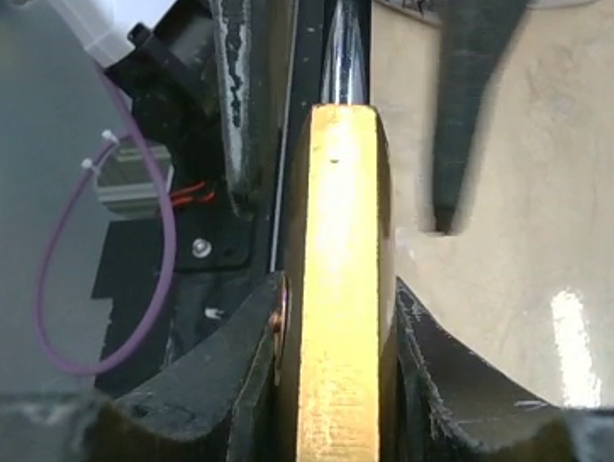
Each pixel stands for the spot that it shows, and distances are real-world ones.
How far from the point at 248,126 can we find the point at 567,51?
1.560ft

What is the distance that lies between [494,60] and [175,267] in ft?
1.294

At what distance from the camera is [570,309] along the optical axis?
1.331 ft

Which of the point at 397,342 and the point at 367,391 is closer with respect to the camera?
the point at 367,391

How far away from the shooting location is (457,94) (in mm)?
106

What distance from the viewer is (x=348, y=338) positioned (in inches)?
3.30

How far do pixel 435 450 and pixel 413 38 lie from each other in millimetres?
531

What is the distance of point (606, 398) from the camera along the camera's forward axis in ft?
1.225

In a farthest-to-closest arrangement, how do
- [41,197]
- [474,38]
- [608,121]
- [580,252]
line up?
[41,197] > [608,121] > [580,252] > [474,38]

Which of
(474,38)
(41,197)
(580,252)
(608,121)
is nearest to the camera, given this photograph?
(474,38)

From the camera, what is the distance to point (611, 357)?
385 mm

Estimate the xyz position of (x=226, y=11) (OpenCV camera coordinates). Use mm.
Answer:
(-13, -36, 107)

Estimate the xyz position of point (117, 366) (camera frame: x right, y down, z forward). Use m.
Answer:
(-0.123, 0.088, 0.447)

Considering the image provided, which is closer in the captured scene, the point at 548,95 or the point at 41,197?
the point at 548,95

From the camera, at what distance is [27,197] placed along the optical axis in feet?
1.815

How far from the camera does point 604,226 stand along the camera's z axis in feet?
1.409

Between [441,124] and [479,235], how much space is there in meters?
0.354

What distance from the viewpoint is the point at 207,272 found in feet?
1.555

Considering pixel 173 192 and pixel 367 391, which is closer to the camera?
pixel 367 391

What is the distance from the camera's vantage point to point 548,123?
48.4 cm

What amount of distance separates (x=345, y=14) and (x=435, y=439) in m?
0.077

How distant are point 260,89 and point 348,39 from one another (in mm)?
18

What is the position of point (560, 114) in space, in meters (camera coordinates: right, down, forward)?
(0.190, -0.087, 0.486)
